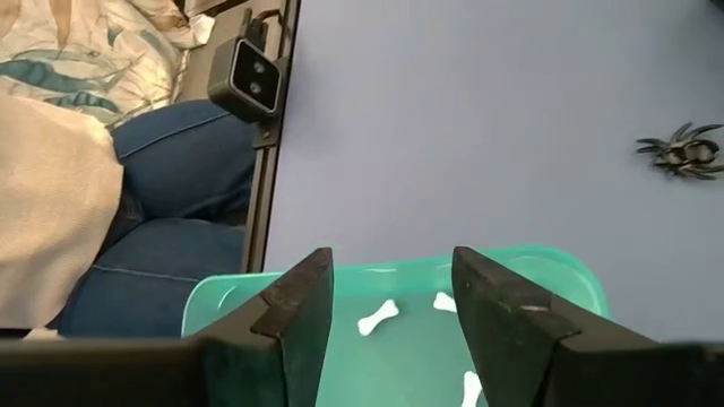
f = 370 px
- Ignoring left-right and up-down, how far ahead of the fingers along the approach axis is the white bone @ 388,310? Measure in centimetres.
- approximately 7.9 centimeters
- How far is the teal container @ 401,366 in front of your fingers, counting only the gripper's forward direction? Measure in centimetres.
- approximately 5.9 centimeters
- Would you need to slide right to line up with the teal container? Yes or no?
- yes
- gripper cam: up or down to line up with the white bone @ 388,310?
- down
